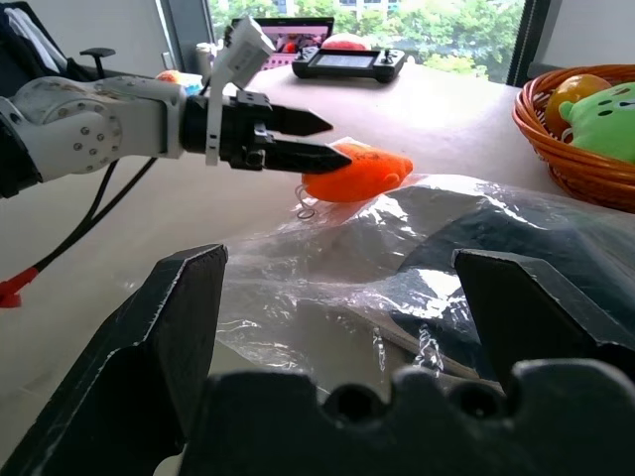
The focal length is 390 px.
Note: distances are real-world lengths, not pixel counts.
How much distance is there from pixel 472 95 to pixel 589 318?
27.79 inches

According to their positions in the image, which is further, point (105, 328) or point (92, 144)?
point (92, 144)

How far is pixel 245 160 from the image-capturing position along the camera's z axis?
312 millimetres

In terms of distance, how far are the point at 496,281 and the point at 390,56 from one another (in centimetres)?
76.2

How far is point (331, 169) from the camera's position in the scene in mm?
330

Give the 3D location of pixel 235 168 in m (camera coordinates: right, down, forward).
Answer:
(-0.064, -0.058, 0.324)

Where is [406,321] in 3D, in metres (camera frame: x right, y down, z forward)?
(0.056, 0.051, 0.235)

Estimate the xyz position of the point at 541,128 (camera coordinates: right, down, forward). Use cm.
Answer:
(20.7, -9.9, 35.0)

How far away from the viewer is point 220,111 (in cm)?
29.4

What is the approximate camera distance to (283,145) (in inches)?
12.23

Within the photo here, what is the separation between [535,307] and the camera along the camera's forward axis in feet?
0.230

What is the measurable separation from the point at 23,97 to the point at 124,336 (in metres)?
0.271

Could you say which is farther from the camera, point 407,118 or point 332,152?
point 407,118

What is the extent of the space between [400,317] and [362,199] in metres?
0.139

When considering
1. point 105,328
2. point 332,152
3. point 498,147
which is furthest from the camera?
point 498,147

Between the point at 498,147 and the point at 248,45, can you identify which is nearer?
the point at 248,45

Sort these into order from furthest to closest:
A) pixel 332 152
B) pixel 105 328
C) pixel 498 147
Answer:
pixel 498 147 → pixel 332 152 → pixel 105 328

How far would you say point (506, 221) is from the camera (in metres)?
0.259

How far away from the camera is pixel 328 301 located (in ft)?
0.876

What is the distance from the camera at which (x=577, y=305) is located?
65 millimetres

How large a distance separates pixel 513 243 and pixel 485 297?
177 mm

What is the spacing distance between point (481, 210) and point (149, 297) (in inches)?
10.23

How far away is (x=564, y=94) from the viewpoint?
1.255ft
